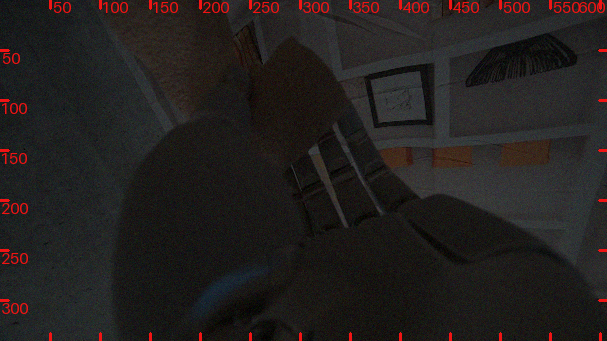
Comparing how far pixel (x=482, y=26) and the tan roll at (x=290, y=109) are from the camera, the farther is pixel (x=482, y=26).
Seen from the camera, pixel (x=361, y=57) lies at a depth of 389 millimetres.
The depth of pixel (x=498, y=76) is 315 millimetres.
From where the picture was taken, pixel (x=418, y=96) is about 374 millimetres away.
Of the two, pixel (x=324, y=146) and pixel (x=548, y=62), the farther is pixel (x=548, y=62).
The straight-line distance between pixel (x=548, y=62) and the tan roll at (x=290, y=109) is 396 millimetres.
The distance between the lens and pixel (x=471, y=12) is 297 millimetres.
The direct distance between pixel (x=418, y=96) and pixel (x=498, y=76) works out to 105 millimetres.
